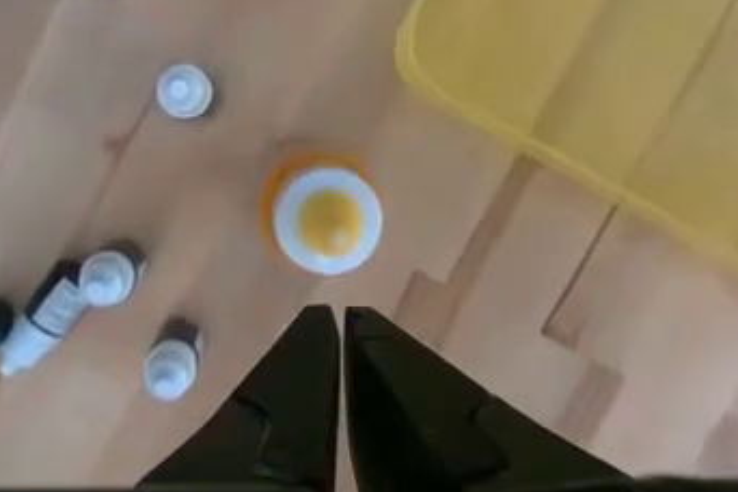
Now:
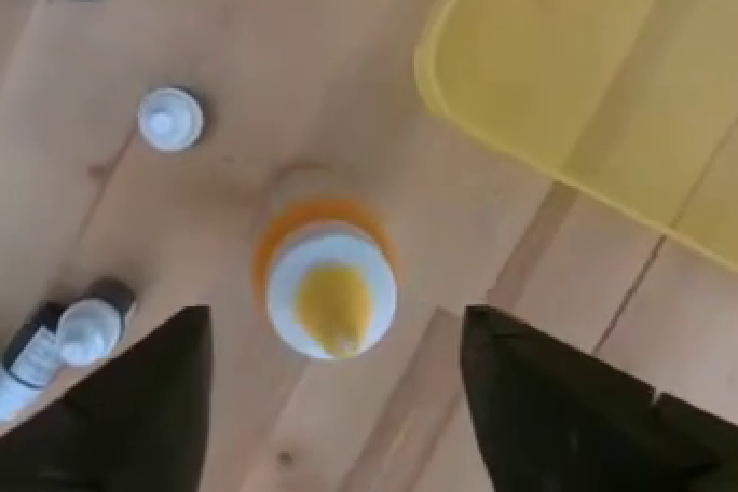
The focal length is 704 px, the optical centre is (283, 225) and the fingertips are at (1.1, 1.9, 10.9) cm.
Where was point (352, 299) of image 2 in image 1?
[347, 221]
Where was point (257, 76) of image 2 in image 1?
[258, 62]
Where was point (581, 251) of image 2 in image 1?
[540, 221]
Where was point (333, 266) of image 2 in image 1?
[332, 193]
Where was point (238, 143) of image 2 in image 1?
[239, 118]
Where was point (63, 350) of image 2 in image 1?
[87, 291]
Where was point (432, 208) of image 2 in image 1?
[411, 179]
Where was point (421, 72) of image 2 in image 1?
[402, 48]
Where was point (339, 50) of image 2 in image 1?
[330, 37]
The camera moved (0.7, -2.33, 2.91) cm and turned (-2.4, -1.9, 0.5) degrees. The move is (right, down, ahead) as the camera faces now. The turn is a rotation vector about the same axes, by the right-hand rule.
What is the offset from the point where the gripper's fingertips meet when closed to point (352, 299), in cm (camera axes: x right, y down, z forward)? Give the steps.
In image 1: (347, 221)
Lens distortion: small
With the camera's turn undone = (347, 221) rotated by (2.4, 1.9, -0.5) degrees = (371, 191)
Parallax in y = 191 - 299 = -108 px
Pixels from centre = 191 - 225 = -34 px
Depth = (focal length * move down - pixels from centre * move ahead) / parallax = (704 * (-2.33) - (-34) * 2.91) / (-108) = (-1640.32 - (-98.94)) / (-108) = -1541.38 / (-108) = 14.3 cm
Right of the camera = (x - centre x) * depth / focal length = (352 - 283) * 14.3 / 704 = 1.4 cm
Down from the camera = (y - centre y) * depth / focal length = (299 - 225) * 14.3 / 704 = 1.5 cm
From the fingertips = (right, down, depth) - fingertips = (1.4, 1.5, 14.3) - (1.1, 1.9, 10.9) = (0.3, -0.4, 3.4) cm
Between the fingers? no
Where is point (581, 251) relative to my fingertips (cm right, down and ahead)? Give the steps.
In image 1: (540, 221)
Lens distortion: small
With the camera's turn undone = (540, 221) rotated by (2.4, 1.9, -0.5) degrees = (567, 189)
Parallax in y = 189 - 251 = -62 px
Pixels from centre = 189 - 225 = -36 px
Depth = (focal length * move down - pixels from centre * move ahead) / parallax = (704 * (-2.33) - (-36) * 2.91) / (-62) = (-1640.32 - (-104.76)) / (-62) = -1535.56 / (-62) = 24.8 cm
Right of the camera = (x - centre x) * depth / focal length = (581 - 283) * 24.8 / 704 = 10.5 cm
Down from the camera = (y - centre y) * depth / focal length = (251 - 225) * 24.8 / 704 = 0.9 cm
From the fingertips = (right, down, depth) - fingertips = (10.5, 0.9, 24.8) - (1.1, 1.9, 10.9) = (9.4, -1.0, 13.9) cm
Between the fingers? no
